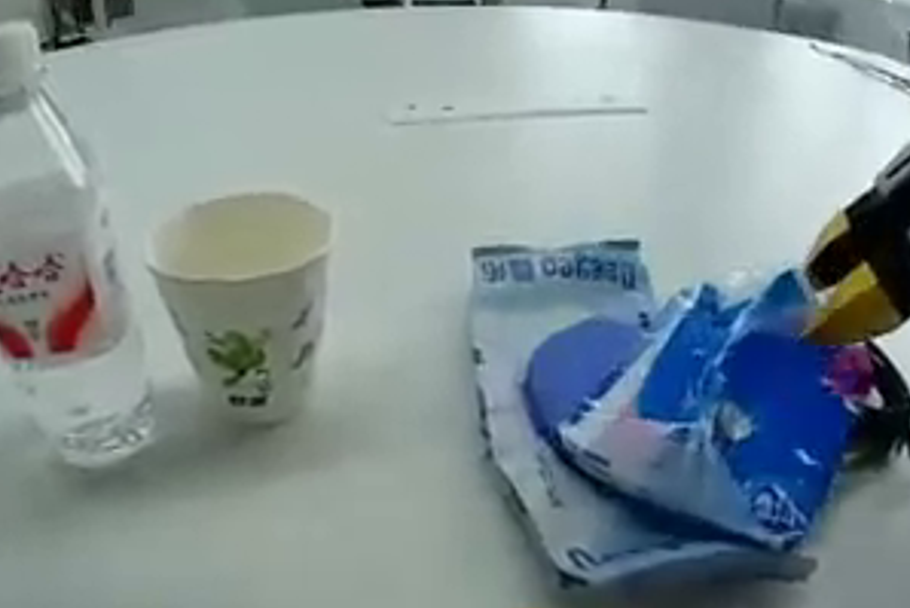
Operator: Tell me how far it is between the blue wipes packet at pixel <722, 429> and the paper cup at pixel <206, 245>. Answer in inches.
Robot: The distance is about 8.8 inches.
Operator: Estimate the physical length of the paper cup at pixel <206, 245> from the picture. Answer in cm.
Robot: I'd put the paper cup at pixel <206, 245> at 9.1 centimetres.
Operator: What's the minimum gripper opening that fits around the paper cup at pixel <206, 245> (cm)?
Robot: Just about 6.1 centimetres.
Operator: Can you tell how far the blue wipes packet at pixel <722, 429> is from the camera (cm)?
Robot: Roughly 22.3 centimetres.
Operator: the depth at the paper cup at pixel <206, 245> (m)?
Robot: 0.265 metres.
